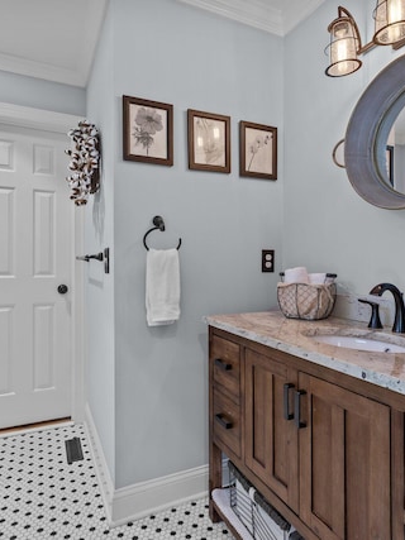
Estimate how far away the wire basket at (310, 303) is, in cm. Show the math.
Endpoints: (277, 299), (336, 299)
Real span ≈ 25.3 cm
Apparent span = 336 − 277 = 59 px
Focal length ≈ 380 px
Distance = focal length × real span / apparent span = 380 × 25.3 / 59 = 162.9 cm
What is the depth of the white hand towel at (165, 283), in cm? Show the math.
Endpoints: (163, 249), (162, 325)
Real span ≈ 34.4 cm
Apparent span = √((163 − 162)² + (325 − 249)²) = 76 px
Distance = focal length × real span / apparent span = 380 × 34.4 / 76 = 172.0 cm
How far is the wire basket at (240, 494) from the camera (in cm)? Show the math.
Endpoints: (230, 461), (252, 536)
Real span ≈ 30.6 cm
Apparent span = √((252 − 230)² + (536 − 461)²) = 78 px
Distance = focal length × real span / apparent span = 380 × 30.6 / 78 = 149.1 cm
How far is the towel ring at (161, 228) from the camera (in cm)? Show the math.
Endpoints: (142, 239), (182, 239)
Real span ≈ 18.6 cm
Apparent span = 182 − 142 = 40 px
Distance = focal length × real span / apparent span = 380 × 18.6 / 40 = 176.7 cm
